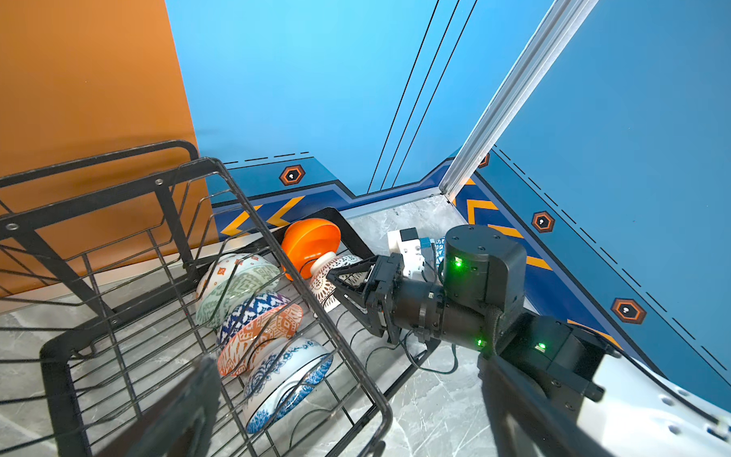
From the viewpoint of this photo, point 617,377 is 21.2 centimeters away.
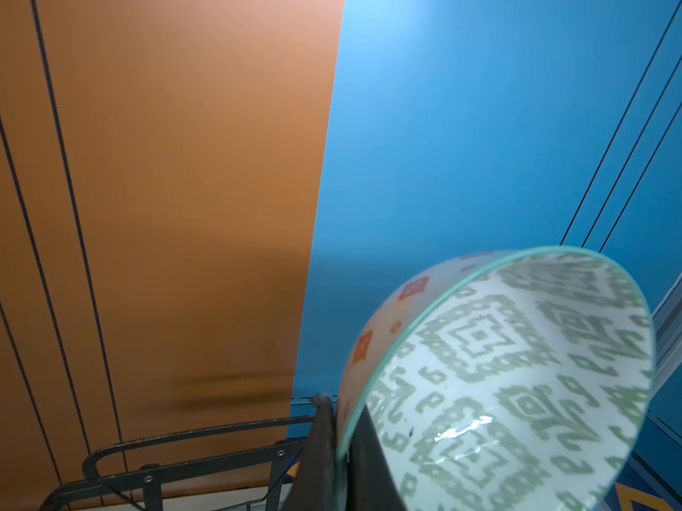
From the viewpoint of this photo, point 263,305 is 31.8 centimeters away.
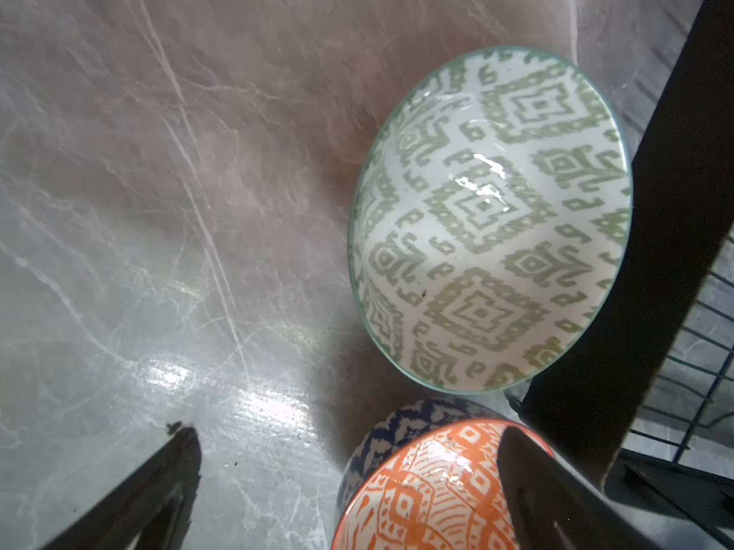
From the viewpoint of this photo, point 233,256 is 14.4 centimeters away.
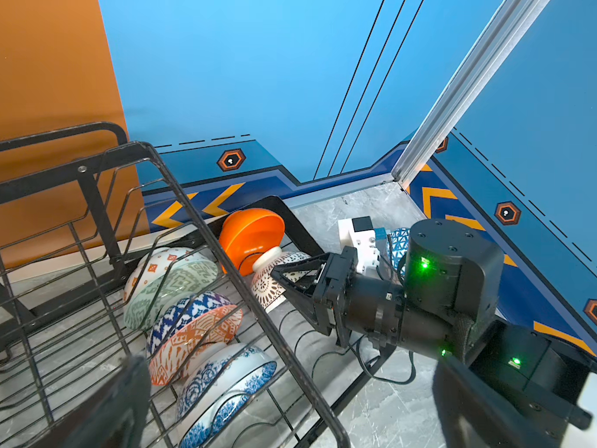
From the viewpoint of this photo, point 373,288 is 29.8 centimeters away.
